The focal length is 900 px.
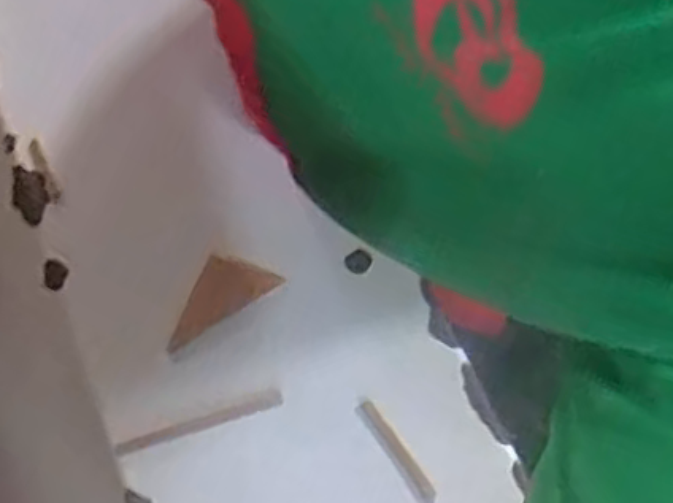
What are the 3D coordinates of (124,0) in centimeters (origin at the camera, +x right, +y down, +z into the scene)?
(-14.1, -16.7, 59.0)

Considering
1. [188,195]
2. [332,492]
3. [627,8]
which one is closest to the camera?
[627,8]

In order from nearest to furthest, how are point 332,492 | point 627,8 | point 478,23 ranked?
point 627,8 → point 478,23 → point 332,492

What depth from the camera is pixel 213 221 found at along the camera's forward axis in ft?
1.761

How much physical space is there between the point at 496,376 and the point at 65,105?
0.316 metres

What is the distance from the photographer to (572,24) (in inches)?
8.92

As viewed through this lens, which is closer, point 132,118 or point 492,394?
point 492,394

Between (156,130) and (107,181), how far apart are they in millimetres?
45

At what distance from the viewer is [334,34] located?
33.4cm

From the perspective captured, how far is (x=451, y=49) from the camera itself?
27.3 cm

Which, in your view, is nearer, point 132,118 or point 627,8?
point 627,8

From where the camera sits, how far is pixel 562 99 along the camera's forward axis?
24.2 centimetres

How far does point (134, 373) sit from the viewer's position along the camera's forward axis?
504 mm

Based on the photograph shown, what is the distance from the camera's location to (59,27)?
1.929 ft

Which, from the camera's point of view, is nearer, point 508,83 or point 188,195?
point 508,83

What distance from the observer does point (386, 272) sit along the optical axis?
0.524 metres

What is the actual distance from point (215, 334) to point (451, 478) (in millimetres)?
154

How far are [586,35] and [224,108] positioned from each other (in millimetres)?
360

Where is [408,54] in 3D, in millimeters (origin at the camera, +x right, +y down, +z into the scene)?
(24, -65, 297)

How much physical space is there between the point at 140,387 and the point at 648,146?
352mm

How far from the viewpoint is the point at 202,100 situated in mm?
562

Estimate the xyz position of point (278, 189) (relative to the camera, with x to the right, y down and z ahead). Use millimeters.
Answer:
(-35, -37, 539)

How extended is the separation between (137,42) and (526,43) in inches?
15.46
